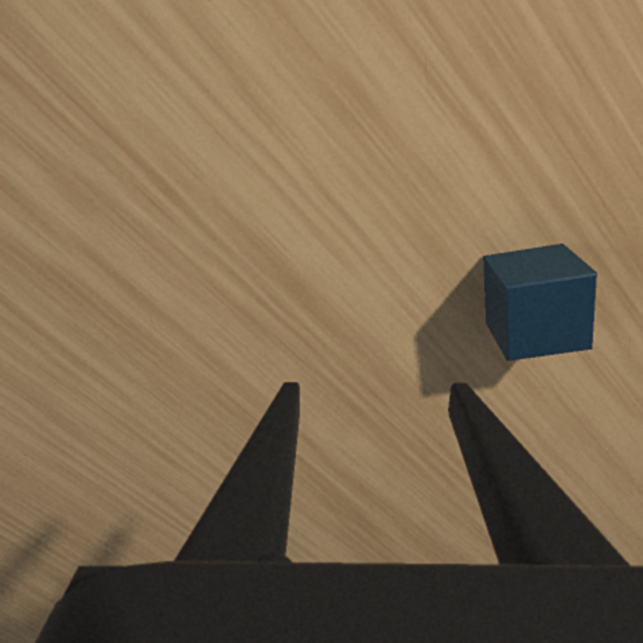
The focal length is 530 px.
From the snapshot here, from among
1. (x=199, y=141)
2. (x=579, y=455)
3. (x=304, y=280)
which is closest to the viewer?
(x=199, y=141)

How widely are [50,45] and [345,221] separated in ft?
0.498

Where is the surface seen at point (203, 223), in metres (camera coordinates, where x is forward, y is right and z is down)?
(0.266, -0.059, -0.049)

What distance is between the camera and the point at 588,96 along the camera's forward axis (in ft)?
0.775

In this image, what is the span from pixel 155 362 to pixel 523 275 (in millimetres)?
203

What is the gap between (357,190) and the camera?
25.7 centimetres

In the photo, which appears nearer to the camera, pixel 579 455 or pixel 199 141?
pixel 199 141

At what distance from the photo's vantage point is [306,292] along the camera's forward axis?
284 millimetres

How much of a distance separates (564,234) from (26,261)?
0.909 ft

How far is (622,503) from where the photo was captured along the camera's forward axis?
0.354 m

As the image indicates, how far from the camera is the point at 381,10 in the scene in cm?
22.1

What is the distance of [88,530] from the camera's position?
14.58 inches

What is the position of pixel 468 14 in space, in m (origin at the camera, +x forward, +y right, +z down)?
(0.222, 0.062, -0.130)

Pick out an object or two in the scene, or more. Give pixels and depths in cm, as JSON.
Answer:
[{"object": "block", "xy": [540, 301], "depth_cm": 24.0}]

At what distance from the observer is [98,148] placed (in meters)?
0.250

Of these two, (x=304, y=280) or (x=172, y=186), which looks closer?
(x=172, y=186)

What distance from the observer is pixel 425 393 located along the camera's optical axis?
12.34 inches

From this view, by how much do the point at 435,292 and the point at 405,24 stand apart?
0.128 meters
